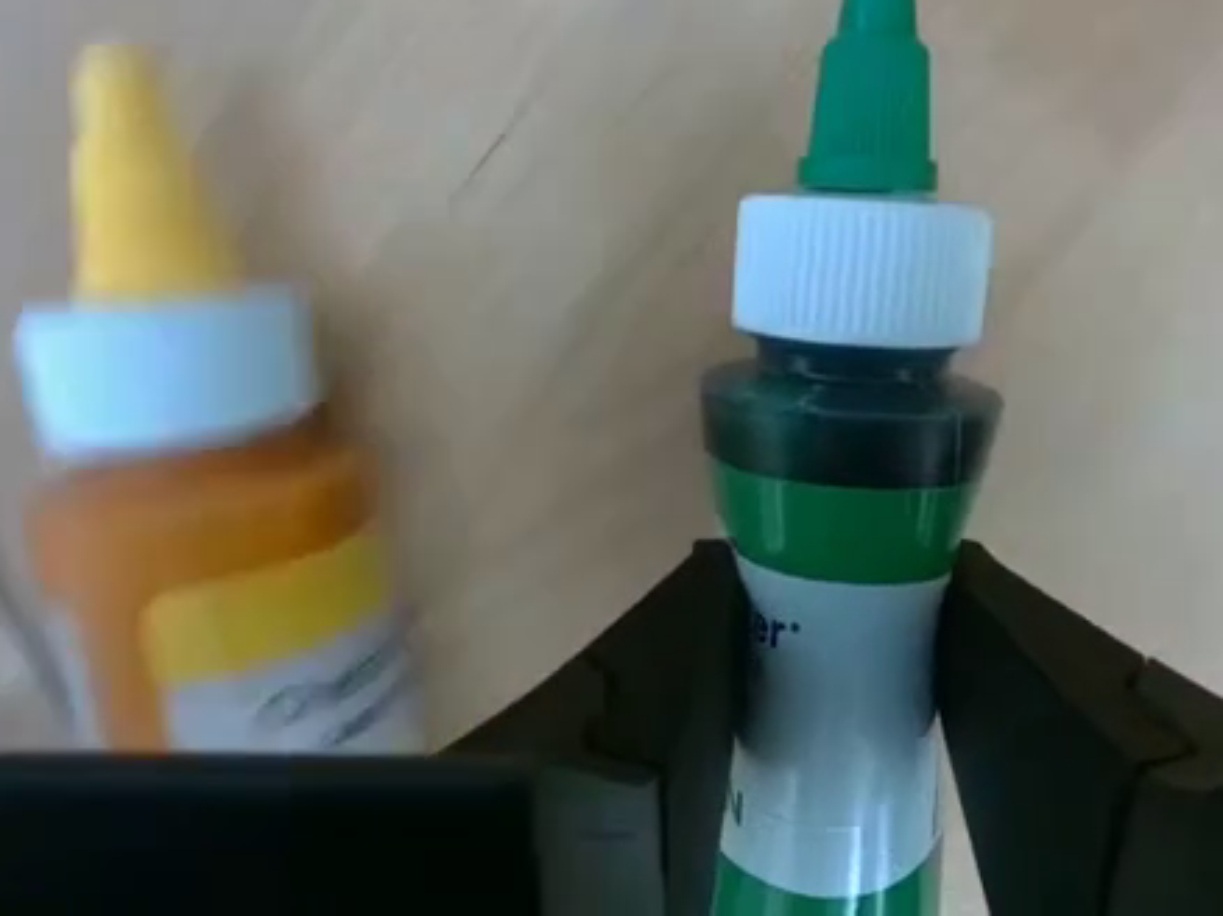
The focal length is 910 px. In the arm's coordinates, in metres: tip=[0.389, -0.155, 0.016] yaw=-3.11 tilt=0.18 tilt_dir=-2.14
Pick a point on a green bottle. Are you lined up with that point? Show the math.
Green bottle: pixel (841, 582)
Spot straight below the gripper: (829, 580)
Gap right in the picture ≈ -0.003 m
Gap up in the picture ≈ 0.007 m
Picture right, in the arm's axes = (cos(yaw), sin(yaw)) = (cos(-3.11), sin(-3.11)) = (-1.000, -0.032)
Picture up, in the arm's axes = (-sin(yaw), cos(yaw)) = (0.032, -1.000)
Move = gap right × picture right + gap up × picture up = -0.003 × (-1.000, -0.032) + 0.007 × (0.032, -1.000) = (0.003, -0.007) m
New position = tip + move = (0.389, -0.155) + (0.003, -0.007) = (0.392, -0.162) m
Length of the move = √(0.003² + (-0.007)²) = 0.008 m
Lined up (within 0.02 m)? 0.008 < 0.02, so yes
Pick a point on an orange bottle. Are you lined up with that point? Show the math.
Orange bottle: pixel (221, 568)
Spot straight below the gripper: (829, 580)
Gap right in the picture ≈ -0.065 m
Gap up in the picture ≈ 0.008 m
Picture right, in the arm's axes = (cos(yaw), sin(yaw)) = (cos(-3.11), sin(-3.11)) = (-1.000, -0.032)
Picture up, in the arm's axes = (-sin(yaw), cos(yaw)) = (0.032, -1.000)
Move = gap right × picture right + gap up × picture up = -0.065 × (-1.000, -0.032) + 0.008 × (0.032, -1.000) = (0.065, -0.006) m
New position = tip + move = (0.389, -0.155) + (0.065, -0.006) = (0.454, -0.161) m
Length of the move = √(0.065² + (-0.006)²) = 0.065 m
Lined up (within 0.02 m)? 0.065 ≥ 0.02, so no
